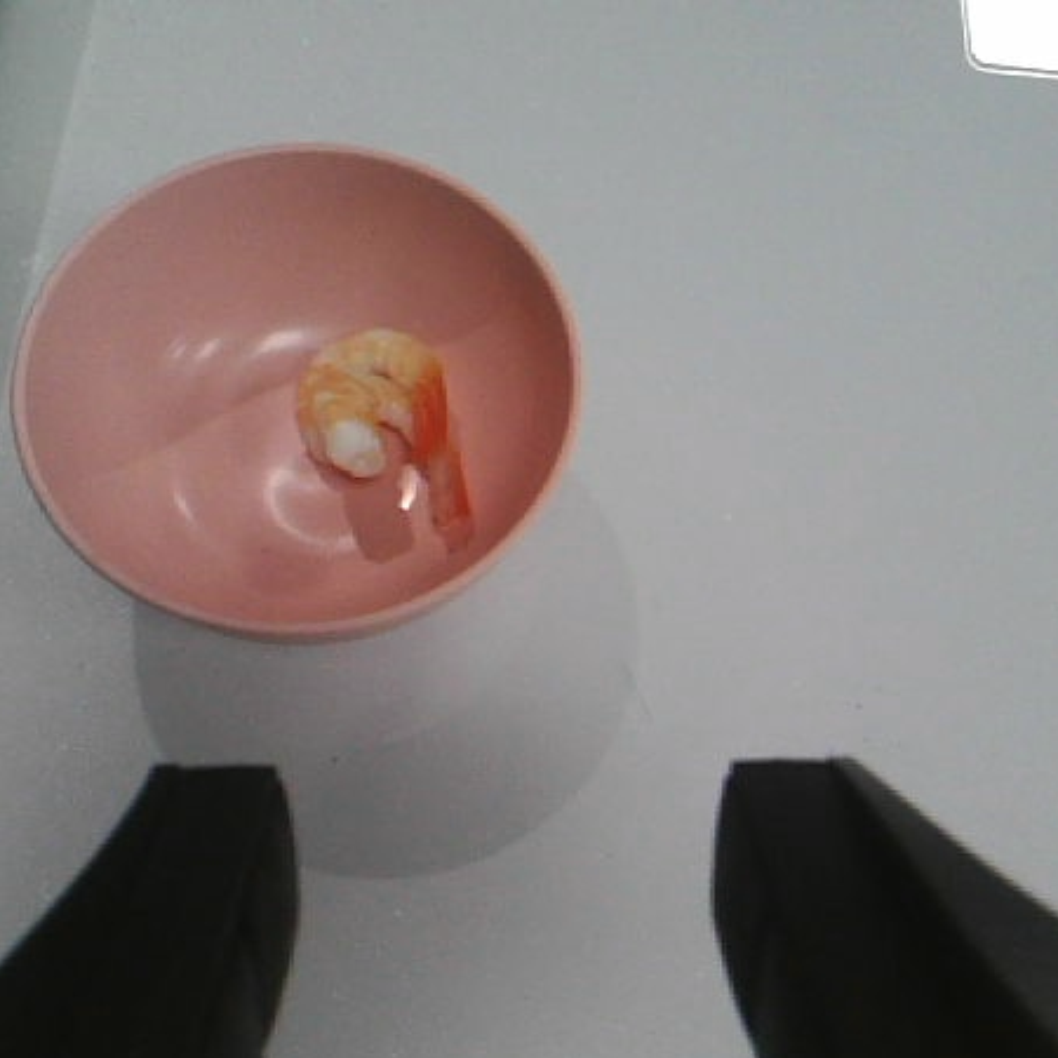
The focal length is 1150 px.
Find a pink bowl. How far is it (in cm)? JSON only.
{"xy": [170, 339], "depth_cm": 31.4}
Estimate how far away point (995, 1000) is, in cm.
8.1
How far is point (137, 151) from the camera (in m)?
0.37
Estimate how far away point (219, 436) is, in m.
0.32
